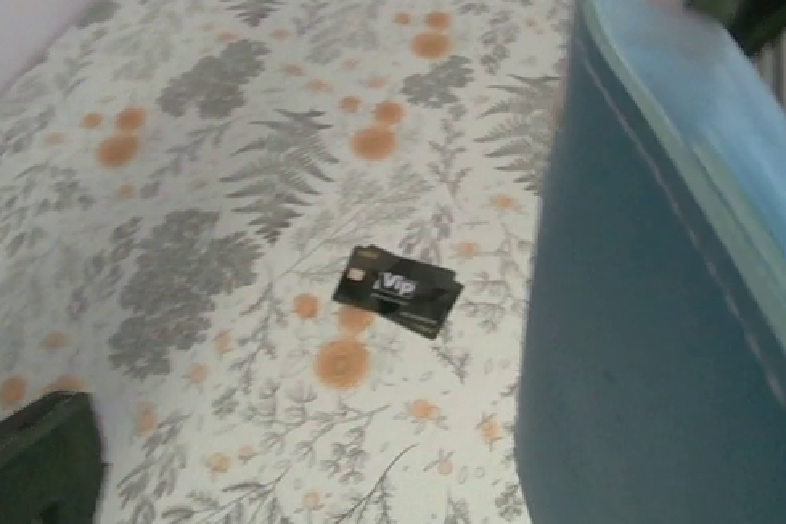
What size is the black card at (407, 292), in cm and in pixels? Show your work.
Real span ≈ 8.8 cm
Edge pixels: (347, 268), (450, 309)
Span in pixels = sqrt((450 - 347)^2 + (309 - 268)^2) = 111 px
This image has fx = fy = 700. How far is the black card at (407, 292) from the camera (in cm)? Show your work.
Distance = focal length * real span / span in pixels = 700 * 8.8 / 111 = 55.5 cm
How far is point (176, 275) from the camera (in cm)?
55.8
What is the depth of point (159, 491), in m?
0.453
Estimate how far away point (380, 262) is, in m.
0.558
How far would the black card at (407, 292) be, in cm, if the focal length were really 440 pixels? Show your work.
Distance = focal length * real span / span in pixels = 440 * 8.8 / 111 = 34.9 cm
